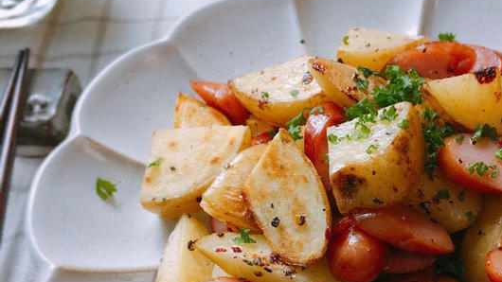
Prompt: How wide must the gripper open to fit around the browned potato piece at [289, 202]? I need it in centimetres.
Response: About 2.3 centimetres.

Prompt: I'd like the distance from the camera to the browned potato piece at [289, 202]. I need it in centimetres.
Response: About 28.1 centimetres.

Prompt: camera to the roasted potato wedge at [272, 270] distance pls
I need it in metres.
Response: About 0.280 metres.

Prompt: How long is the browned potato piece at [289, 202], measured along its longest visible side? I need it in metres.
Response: About 0.039 metres.

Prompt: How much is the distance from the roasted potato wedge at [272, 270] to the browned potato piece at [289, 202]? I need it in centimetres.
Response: About 2.1 centimetres.

